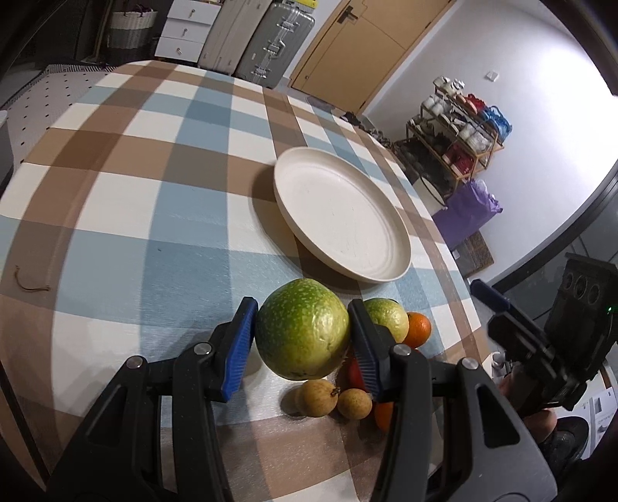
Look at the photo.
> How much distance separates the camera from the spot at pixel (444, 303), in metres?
Roughly 0.362 metres from the viewpoint.
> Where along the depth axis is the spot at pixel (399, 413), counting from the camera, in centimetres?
The spot at pixel (399, 413) sits about 4.7 centimetres away.
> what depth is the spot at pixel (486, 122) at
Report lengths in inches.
About 47.3 inches from the camera.
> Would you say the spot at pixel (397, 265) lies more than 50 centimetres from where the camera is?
no
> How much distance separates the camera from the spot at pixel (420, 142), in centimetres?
It's roughly 191.1 centimetres from the lens.
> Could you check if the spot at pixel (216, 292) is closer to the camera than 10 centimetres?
no
